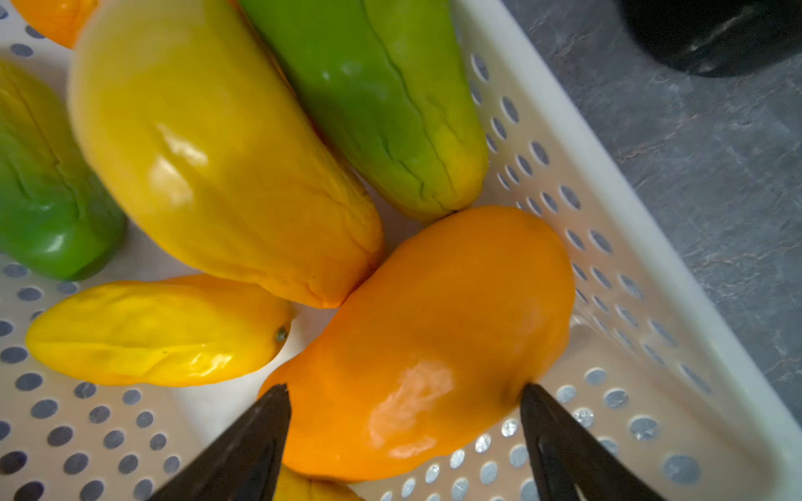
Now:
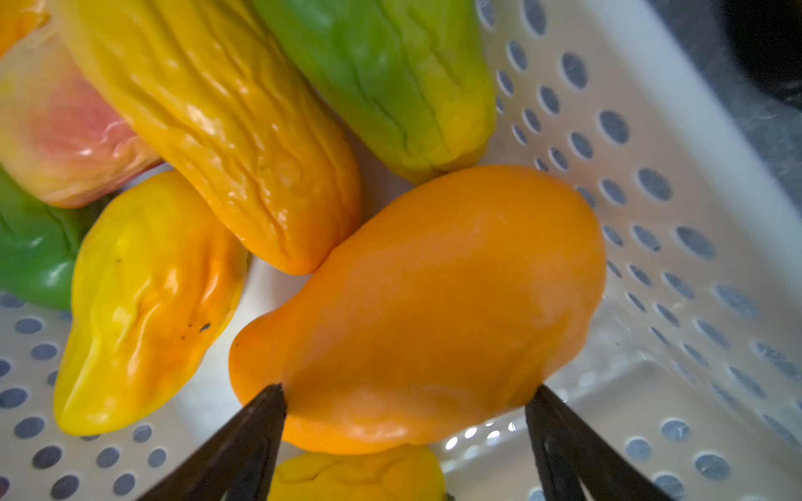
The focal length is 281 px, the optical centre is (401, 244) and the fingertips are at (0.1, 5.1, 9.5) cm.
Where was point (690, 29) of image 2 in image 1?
[594, 13]
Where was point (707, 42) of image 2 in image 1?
[609, 21]
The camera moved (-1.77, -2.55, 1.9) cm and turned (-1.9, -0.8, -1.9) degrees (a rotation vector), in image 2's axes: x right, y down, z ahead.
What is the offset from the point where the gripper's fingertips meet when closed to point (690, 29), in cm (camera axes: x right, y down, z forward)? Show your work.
Same point in image 1: (594, 13)
Lens distortion: small
Without the rotation = (594, 13) rotated by (1.9, 0.8, 1.9) degrees = (613, 1)
Shift in x = 613 - 690 = -77 px
Pixels from centre = 613 - 401 = 212 px
Depth = (focal length × move right - pixels from centre × move ahead) / shift = (281 × (-1.77) - 212 × 1.9) / (-77) = (-497.37 - 402.8) / (-77) = -900.17 / (-77) = 11.7 cm
Right of the camera ≈ 12.1 cm
Down from the camera ≈ -8.4 cm
From the fingertips = (right, down, depth) - fingertips = (12.1, -8.4, 11.7) - (0.1, 5.1, 9.5) = (12.0, -13.5, 2.2) cm
Between the fingers? no
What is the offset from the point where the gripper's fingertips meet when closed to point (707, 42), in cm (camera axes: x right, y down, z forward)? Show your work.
Same point in image 1: (609, 21)
Lens distortion: small
Without the rotation = (609, 21) rotated by (1.9, 0.8, 1.9) degrees = (629, 10)
Shift in x = 629 - 707 = -78 px
Pixels from centre = 629 - 401 = 228 px
Depth = (focal length × move right - pixels from centre × move ahead) / shift = (281 × (-1.77) - 228 × 1.9) / (-78) = (-497.37 - 433.2) / (-78) = -930.57 / (-78) = 11.9 cm
Right of the camera ≈ 13.0 cm
Down from the camera ≈ -8.0 cm
From the fingertips = (right, down, depth) - fingertips = (13.0, -8.0, 11.9) - (0.1, 5.1, 9.5) = (12.9, -13.1, 2.4) cm
Between the fingers? no
